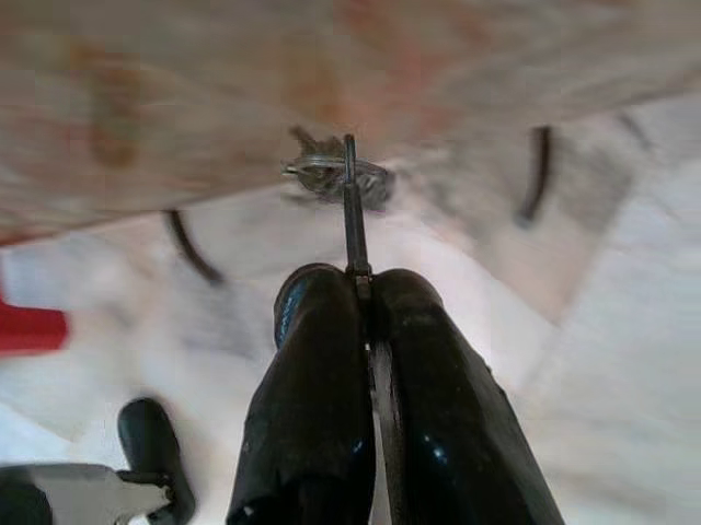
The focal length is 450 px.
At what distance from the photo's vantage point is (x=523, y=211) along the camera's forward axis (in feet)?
2.157

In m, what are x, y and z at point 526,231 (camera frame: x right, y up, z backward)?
(0.263, 0.039, -0.652)

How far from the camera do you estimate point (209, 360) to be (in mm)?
679

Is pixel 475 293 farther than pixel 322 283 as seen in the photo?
Yes

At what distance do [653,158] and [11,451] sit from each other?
109.9cm

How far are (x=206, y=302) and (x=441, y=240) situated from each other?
0.379 meters

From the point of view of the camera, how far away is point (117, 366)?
0.693 m

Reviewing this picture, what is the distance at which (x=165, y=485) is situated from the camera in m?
0.626

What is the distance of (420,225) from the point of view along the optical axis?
0.682m

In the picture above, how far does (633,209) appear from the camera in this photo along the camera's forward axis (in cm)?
68.5

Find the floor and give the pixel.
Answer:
(615, 360)

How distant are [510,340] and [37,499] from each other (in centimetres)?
59.7

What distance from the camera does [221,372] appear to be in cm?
67.6

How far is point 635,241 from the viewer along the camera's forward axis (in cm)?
68.0

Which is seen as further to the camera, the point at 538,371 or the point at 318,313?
the point at 538,371

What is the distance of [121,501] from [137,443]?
155 mm

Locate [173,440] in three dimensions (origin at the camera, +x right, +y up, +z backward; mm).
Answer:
(-272, -283, -675)

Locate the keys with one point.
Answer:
(334, 175)
